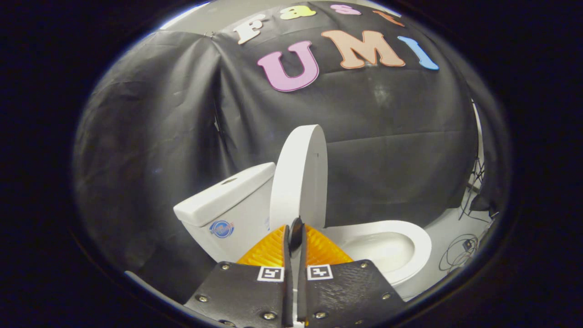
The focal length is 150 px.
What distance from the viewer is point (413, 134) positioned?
44.5cm

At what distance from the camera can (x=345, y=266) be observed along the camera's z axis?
6.7 cm

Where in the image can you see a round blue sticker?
(222, 229)

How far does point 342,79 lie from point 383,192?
0.573 meters

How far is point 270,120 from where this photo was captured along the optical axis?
2.153 feet

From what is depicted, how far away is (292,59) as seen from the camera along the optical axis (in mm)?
519

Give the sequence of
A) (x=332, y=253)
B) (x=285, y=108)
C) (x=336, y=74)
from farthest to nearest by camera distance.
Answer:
(x=285, y=108), (x=336, y=74), (x=332, y=253)

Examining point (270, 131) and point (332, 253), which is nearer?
point (332, 253)

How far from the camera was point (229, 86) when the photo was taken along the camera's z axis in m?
0.620

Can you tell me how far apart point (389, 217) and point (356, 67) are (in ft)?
2.618

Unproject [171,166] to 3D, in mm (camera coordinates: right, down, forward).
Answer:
(-491, -16, 444)

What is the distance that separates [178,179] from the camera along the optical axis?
0.462 m

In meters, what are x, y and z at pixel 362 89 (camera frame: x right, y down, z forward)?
(0.269, -0.369, 0.472)

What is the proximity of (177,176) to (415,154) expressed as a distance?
96.6 centimetres

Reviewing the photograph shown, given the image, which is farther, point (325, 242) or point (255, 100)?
point (255, 100)

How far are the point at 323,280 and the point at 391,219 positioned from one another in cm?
72.7

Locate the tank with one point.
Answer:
[227, 200]

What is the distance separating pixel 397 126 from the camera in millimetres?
467

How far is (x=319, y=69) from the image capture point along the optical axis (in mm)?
499
